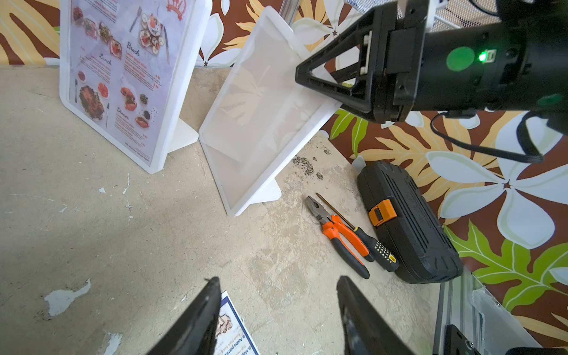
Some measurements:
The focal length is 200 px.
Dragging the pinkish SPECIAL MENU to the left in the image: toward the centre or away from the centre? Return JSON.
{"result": "away from the centre"}
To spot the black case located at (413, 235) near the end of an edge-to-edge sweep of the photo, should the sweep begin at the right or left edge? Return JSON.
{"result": "left"}
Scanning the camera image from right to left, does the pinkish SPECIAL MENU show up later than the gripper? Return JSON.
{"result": "yes"}
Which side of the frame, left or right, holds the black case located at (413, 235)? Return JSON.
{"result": "right"}
